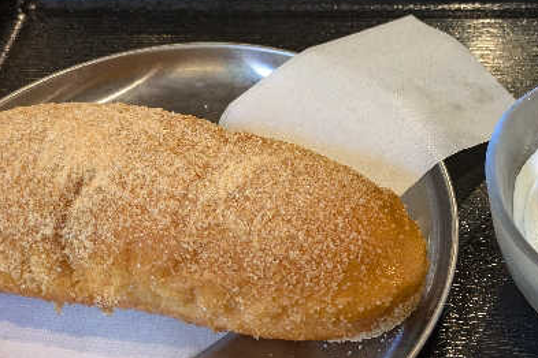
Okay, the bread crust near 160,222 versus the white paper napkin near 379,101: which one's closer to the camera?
The bread crust.

